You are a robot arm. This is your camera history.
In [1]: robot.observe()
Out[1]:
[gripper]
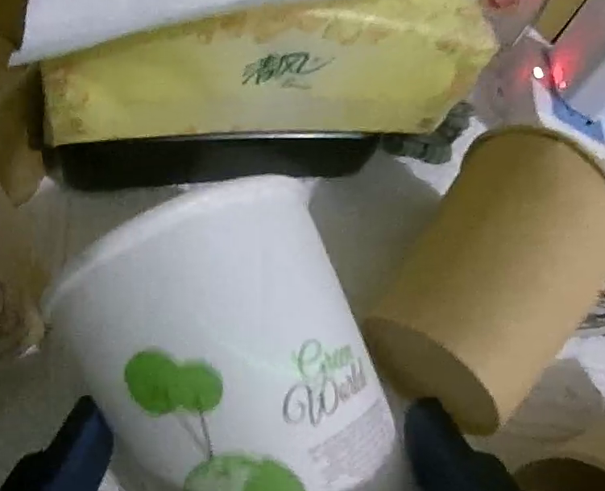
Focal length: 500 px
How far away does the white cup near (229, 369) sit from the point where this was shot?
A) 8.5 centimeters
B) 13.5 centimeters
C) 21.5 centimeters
A
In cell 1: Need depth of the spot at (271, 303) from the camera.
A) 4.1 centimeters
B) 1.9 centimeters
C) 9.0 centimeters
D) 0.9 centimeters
C
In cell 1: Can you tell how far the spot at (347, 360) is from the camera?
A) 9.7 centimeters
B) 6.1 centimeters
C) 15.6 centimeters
A
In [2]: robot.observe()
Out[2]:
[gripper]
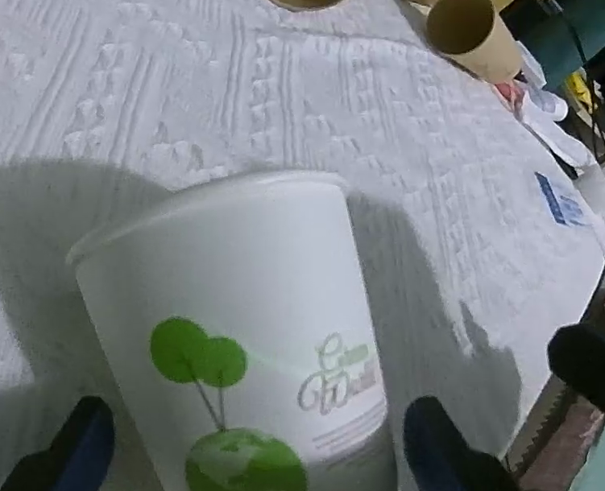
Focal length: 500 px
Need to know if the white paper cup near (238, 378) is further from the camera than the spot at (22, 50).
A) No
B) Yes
A
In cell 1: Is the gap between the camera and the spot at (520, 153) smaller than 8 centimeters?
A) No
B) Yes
A
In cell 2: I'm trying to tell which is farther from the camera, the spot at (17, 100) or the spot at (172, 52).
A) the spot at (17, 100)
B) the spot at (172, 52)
B
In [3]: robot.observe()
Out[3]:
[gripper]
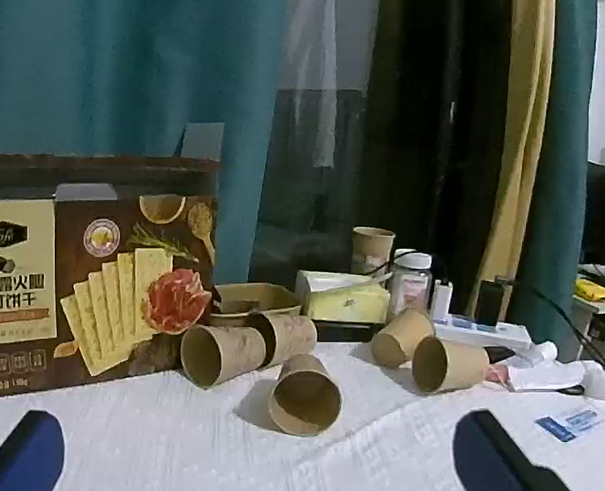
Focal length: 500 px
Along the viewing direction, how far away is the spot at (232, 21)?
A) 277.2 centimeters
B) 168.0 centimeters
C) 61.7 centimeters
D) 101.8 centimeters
C
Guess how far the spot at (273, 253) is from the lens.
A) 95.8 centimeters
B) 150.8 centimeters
B
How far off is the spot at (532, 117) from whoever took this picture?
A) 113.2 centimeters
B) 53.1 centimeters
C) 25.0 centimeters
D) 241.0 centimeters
A
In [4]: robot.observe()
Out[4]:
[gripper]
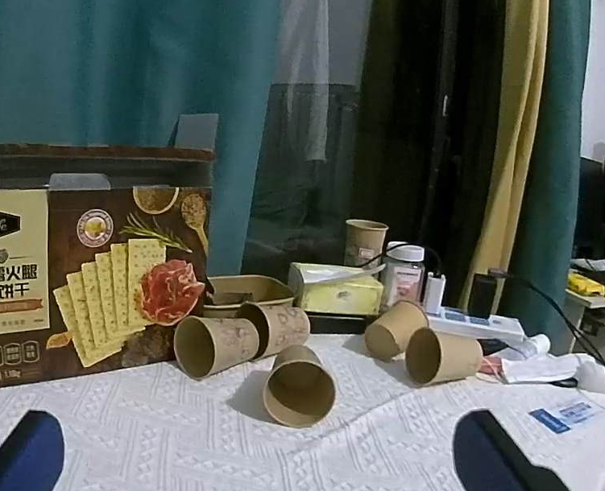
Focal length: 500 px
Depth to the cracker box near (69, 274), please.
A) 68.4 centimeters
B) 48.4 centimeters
B
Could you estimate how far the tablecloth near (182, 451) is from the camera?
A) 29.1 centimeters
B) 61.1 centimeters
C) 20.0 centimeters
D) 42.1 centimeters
D
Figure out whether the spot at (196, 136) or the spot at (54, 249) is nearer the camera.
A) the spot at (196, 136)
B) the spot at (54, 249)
B
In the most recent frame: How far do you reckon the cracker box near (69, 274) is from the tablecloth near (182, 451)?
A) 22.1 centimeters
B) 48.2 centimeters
A
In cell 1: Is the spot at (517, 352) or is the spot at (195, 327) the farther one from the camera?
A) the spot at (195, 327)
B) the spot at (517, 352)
B
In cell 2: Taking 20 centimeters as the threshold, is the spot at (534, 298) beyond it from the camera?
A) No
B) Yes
B
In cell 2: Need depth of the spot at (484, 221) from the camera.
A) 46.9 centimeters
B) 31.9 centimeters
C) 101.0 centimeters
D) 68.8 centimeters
B
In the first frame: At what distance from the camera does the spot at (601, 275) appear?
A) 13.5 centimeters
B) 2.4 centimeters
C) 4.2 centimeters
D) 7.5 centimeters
A
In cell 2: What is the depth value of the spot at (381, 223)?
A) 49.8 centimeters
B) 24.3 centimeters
B
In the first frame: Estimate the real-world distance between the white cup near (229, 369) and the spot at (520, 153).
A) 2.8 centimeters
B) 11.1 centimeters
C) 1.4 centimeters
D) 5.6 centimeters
B
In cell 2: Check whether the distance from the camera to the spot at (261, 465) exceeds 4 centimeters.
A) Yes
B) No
A
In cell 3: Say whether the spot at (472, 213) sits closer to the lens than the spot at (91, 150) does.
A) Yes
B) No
B
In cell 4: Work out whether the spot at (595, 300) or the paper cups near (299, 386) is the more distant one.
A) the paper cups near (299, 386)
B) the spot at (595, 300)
B
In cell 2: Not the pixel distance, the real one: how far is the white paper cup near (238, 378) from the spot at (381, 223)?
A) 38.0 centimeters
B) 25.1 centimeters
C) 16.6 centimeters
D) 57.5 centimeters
C
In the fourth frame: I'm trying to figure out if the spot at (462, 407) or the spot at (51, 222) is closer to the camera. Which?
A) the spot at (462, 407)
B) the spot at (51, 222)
B
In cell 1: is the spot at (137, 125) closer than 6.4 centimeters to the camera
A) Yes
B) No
B
